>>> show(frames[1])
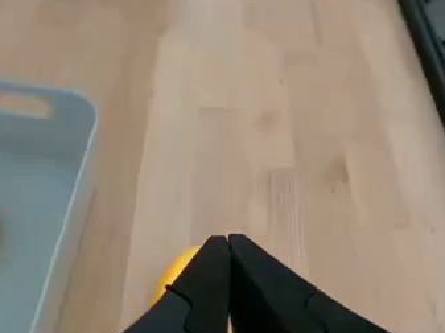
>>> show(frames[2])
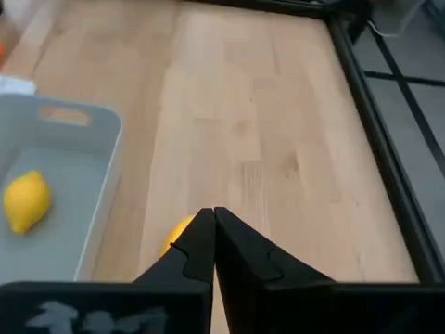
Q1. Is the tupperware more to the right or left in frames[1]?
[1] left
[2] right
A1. [1] left

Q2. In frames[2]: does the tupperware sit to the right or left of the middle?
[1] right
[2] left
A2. [2] left

